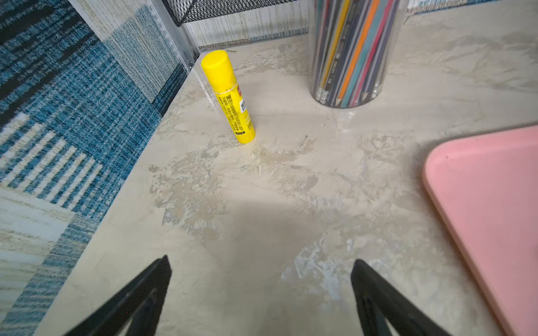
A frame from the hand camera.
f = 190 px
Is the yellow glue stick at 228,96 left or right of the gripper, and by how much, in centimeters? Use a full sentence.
The arm's lateral step to align the jaws with the yellow glue stick at 228,96 is 2.9 cm to the left.
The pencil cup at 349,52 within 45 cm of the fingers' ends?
yes
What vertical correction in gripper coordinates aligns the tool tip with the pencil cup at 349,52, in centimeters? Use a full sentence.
The TCP, moving up or down in gripper coordinates to center on the pencil cup at 349,52, needs to go 9.5 cm up.
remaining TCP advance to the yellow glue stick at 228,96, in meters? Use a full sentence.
Moving straight along its axis, the tool tip reaches the level of the yellow glue stick at 228,96 after 0.121 m.
